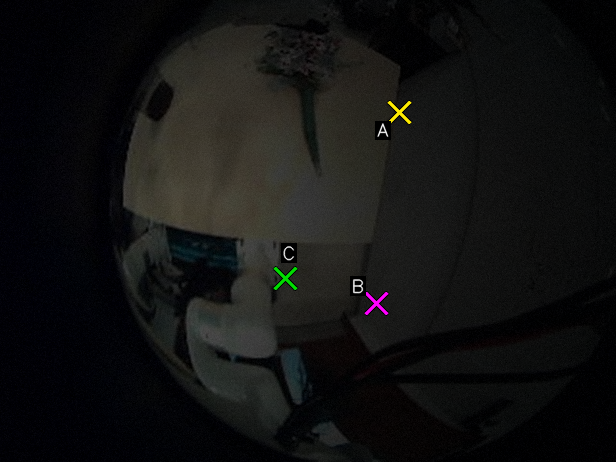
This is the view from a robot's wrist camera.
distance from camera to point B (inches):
45.2
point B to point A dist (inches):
69.7
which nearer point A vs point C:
point C
